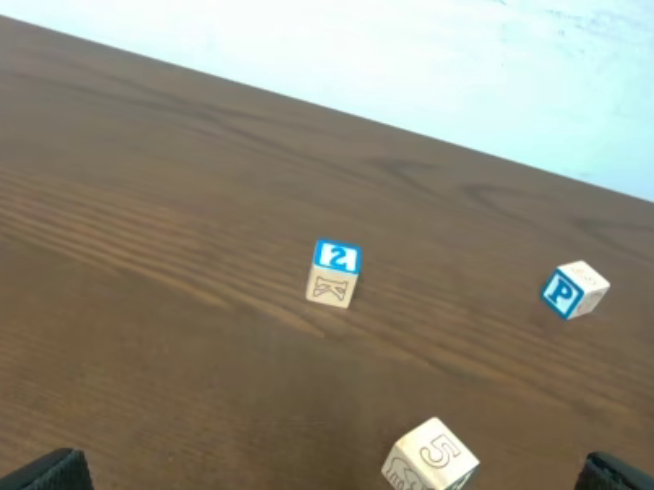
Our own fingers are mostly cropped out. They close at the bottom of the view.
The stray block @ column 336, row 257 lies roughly 25 centimeters from the fingertips.
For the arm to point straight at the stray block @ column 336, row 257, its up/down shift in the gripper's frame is 5 centimeters down.
